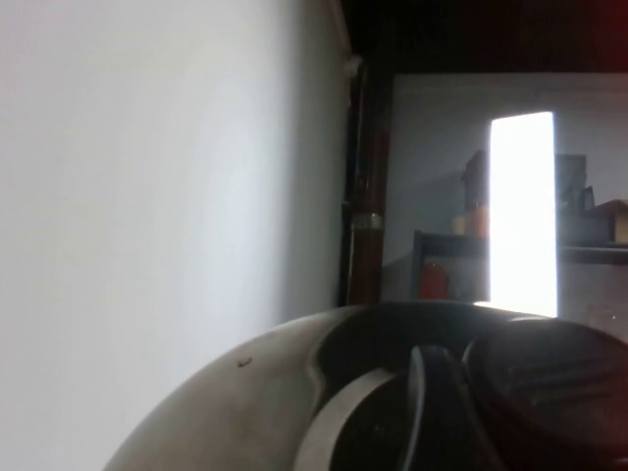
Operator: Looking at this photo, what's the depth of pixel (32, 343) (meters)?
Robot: 0.515 m
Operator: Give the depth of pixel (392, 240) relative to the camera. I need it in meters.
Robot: 2.096 m
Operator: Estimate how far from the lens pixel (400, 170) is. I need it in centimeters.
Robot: 214.2 cm
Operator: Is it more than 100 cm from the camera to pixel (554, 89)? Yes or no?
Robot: Yes
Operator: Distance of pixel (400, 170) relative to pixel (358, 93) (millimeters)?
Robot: 312 mm
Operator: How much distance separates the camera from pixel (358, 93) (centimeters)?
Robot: 212.0 cm
